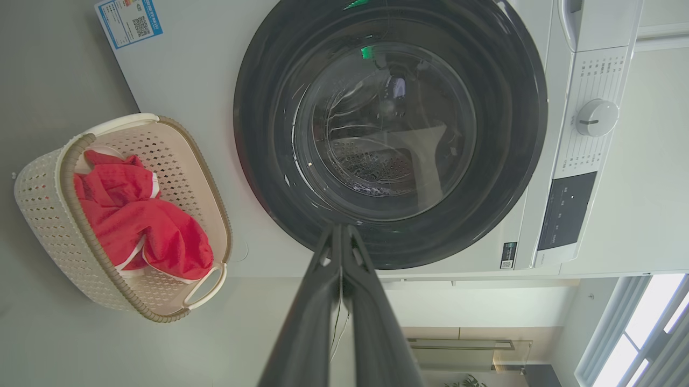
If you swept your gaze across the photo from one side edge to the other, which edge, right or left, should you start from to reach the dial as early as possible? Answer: Right
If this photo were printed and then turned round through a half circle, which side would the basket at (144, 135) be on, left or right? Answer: Right
